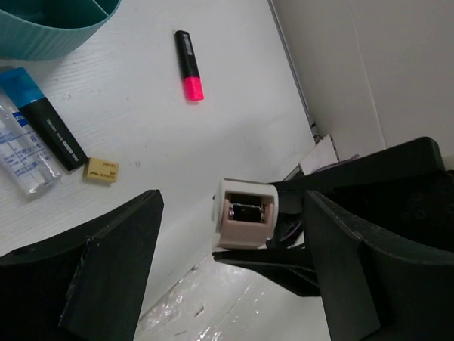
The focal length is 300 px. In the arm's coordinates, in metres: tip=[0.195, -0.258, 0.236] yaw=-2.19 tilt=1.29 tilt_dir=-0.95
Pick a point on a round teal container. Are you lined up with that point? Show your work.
Round teal container: pixel (49, 15)
Going straight down, the gripper lands at: (232, 195)
Gap right in the image ≈ -0.056 m
Gap up in the image ≈ 0.185 m
Image right, in the arm's axes = (cos(yaw), sin(yaw)) = (cos(-2.19), sin(-2.19)) = (-0.580, -0.814)
Image up, in the arm's axes = (-sin(yaw), cos(yaw)) = (0.814, -0.580)
Move = gap right × image right + gap up × image up = -0.056 × (-0.580, -0.814) + 0.185 × (0.814, -0.580) = (0.183, -0.062) m
Goal = tip + move = (0.195, -0.258) + (0.183, -0.062) = (0.378, -0.320) m
Length of the move = √(0.183² + (-0.062)²) = 0.193 m
Lined up (within 0.02 m)? 0.193 ≥ 0.02, so no
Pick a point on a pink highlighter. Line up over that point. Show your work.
Pink highlighter: pixel (192, 82)
Going straight down, the gripper lands at: (232, 195)
Gap right in the image ≈ 0.133 m (measured parallel to the ground, though from here the point appears left of the landing spot)
Gap up in the image ≈ 0.204 m
Image right, in the arm's axes = (cos(yaw), sin(yaw)) = (cos(-2.19), sin(-2.19)) = (-0.580, -0.814)
Image up, in the arm's axes = (-sin(yaw), cos(yaw)) = (0.814, -0.580)
Move = gap right × image right + gap up × image up = 0.133 × (-0.580, -0.814) + 0.204 × (0.814, -0.580) = (0.089, -0.227) m
Goal = tip + move = (0.195, -0.258) + (0.089, -0.227) = (0.284, -0.485) m
Length of the move = √(0.089² + (-0.227)²) = 0.244 m
Lined up before moving (within 0.02 m)? 0.244 ≥ 0.02, so no
